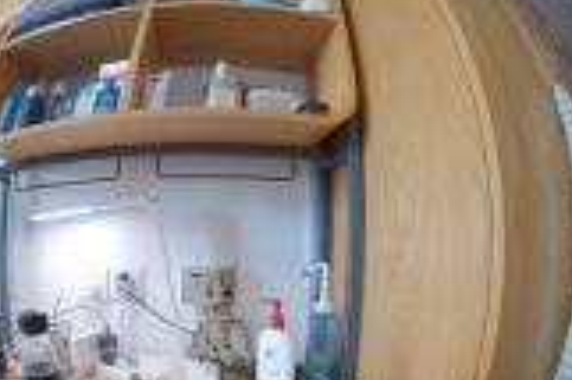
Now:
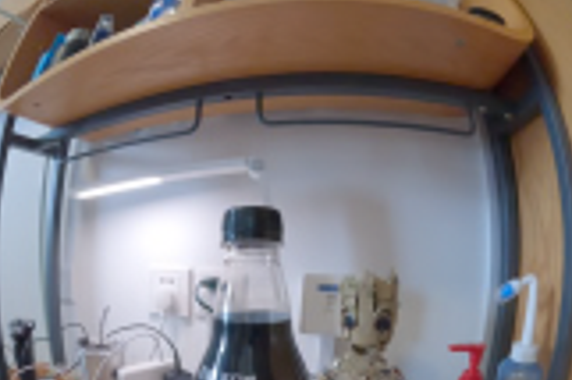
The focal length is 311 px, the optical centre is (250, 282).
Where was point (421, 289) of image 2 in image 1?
[259, 273]
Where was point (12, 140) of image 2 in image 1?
out of view
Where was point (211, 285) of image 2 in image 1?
[123, 278]
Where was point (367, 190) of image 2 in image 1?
[223, 211]
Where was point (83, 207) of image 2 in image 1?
[24, 222]
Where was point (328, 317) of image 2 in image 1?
[198, 292]
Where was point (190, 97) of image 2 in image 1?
[112, 154]
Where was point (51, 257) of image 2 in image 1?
[1, 262]
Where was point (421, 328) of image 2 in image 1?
[261, 297]
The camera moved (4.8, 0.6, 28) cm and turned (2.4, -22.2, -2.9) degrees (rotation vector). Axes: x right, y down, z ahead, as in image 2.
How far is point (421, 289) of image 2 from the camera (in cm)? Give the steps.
Match in image 1: (259, 273)
Lens distortion: too large to triangulate
Estimated depth ≈ 43.6 cm
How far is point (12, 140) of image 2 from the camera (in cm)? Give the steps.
Match in image 1: out of view, so can't triangulate
Estimated depth ≈ 41.2 cm
